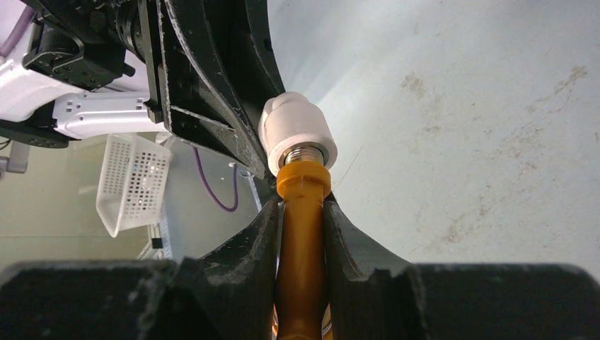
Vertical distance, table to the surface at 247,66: 212 millimeters
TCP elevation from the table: 217 millimeters
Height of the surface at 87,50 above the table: 287 millimeters
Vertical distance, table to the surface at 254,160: 210 millimeters
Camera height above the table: 324 millimeters
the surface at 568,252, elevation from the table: 0 millimeters
